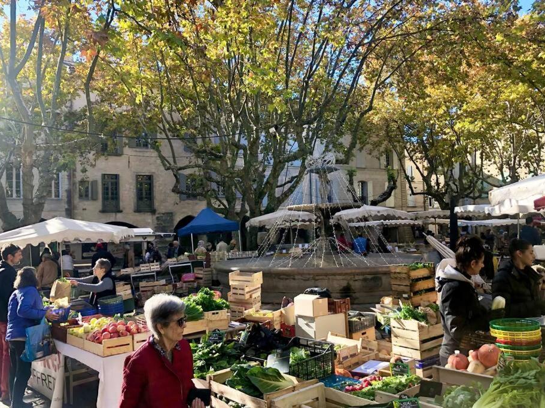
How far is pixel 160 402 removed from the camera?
295 cm

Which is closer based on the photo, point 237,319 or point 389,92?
point 237,319

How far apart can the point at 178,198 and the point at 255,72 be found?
20.3 metres

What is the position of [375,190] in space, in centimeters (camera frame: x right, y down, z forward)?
(867, -115, 4038)

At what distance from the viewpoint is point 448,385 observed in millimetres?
3313

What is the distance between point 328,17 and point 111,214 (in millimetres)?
19863

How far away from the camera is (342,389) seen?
155 inches

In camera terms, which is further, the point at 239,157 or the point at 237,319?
the point at 239,157

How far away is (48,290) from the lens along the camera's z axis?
11203 millimetres

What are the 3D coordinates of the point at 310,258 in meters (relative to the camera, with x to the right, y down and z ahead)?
(1.05, 1.49, 13.17)

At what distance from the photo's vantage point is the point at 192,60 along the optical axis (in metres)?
15.2

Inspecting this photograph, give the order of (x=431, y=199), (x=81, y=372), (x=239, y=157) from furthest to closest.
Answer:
(x=431, y=199) > (x=239, y=157) > (x=81, y=372)

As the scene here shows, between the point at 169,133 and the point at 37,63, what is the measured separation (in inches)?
644

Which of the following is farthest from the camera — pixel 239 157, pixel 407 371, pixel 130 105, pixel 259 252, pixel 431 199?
pixel 431 199

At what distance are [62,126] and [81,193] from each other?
17.0 ft

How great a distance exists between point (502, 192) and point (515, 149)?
19.1 m

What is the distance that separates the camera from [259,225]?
1759cm

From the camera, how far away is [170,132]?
26.6m

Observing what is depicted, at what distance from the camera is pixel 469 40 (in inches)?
553

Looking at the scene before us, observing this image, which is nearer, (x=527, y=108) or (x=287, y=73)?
(x=287, y=73)

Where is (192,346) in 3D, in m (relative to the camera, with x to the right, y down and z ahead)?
(-0.91, 1.61, 5.40)

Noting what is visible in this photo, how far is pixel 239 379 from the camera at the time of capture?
13.0 feet

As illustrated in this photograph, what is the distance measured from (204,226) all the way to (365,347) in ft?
43.1
